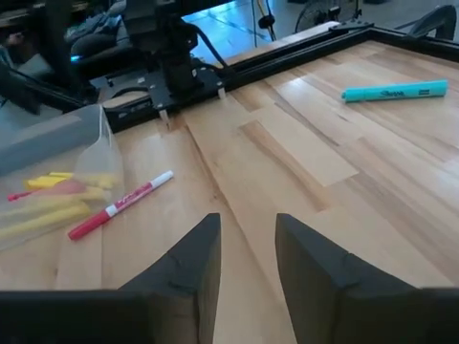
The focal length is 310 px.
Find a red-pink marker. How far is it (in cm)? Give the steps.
Pixel: (103, 216)
Edges: (70, 237), (172, 172)
Size in pixels = sqrt((172 - 70)^2 + (237 - 172)^2) = 121 px
Actual size ≈ 13.6 cm
Depth = focal length * actual size / size in pixels = 310 * 13.6 / 121 = 34.8 cm
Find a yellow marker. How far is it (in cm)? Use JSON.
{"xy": [76, 211], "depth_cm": 36.6}
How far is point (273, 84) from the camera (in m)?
0.535
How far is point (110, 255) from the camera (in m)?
0.308
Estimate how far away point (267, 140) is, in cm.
40.0
